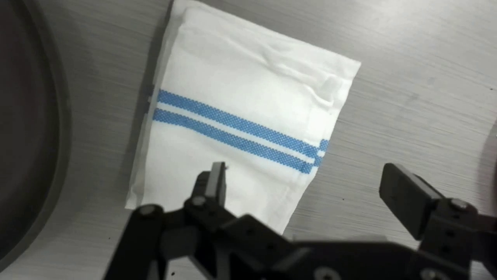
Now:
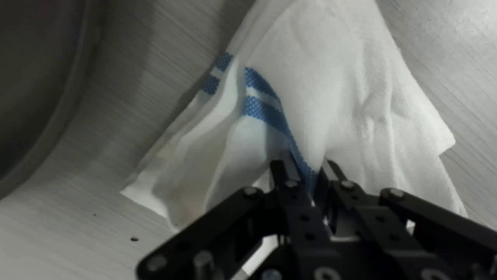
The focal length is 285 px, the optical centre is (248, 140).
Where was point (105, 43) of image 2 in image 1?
[72, 112]
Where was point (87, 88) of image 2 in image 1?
[70, 146]
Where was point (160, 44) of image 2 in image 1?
[107, 98]
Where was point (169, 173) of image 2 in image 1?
[147, 181]
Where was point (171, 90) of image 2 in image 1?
[126, 125]
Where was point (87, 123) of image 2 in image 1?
[79, 170]
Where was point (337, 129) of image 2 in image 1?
[239, 106]
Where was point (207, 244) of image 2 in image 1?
on the gripper
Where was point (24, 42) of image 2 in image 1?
[19, 132]
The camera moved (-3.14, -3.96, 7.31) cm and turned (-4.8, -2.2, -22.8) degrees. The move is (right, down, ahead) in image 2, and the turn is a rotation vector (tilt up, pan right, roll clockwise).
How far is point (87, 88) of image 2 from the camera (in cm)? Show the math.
Same point in image 1: (70, 146)
Lens distortion: small
With the camera's turn undone = (70, 146) rotated by (4.8, 2.2, 22.8) degrees = (99, 56)
Parallax in y = 56 - 88 = -32 px
Pixels from centre = 56 - 140 = -84 px
Depth = (focal length * move down - pixels from centre * move ahead) / parallax = (285 * (-3.96) - (-84) * 7.31) / (-32) = (-1128.6 - (-614.04)) / (-32) = -514.56 / (-32) = 16.1 cm
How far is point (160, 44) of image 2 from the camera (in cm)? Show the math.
Same point in image 1: (107, 98)
Lens distortion: small
With the camera's turn undone = (107, 98) rotated by (4.8, 2.2, 22.8) degrees = (149, 25)
Parallax in y = 25 - 44 = -19 px
Pixels from centre = 25 - 140 = -115 px
Depth = (focal length * move down - pixels from centre * move ahead) / parallax = (285 * (-3.96) - (-115) * 7.31) / (-19) = (-1128.6 - (-840.65)) / (-19) = -287.95 / (-19) = 15.2 cm
